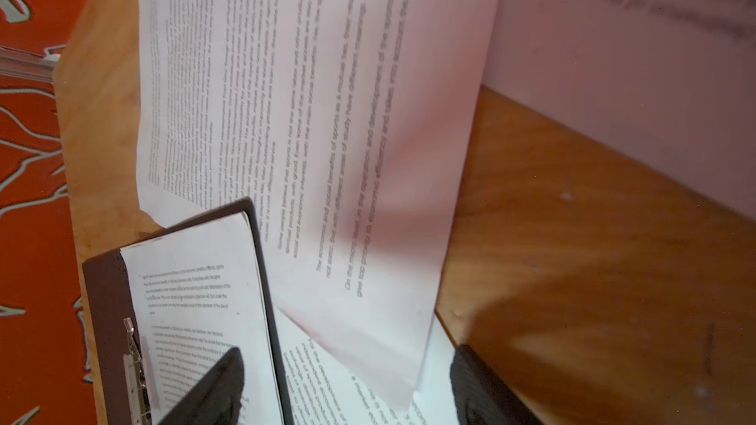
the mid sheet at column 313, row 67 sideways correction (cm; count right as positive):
-1.6
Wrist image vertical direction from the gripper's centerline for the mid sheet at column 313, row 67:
up
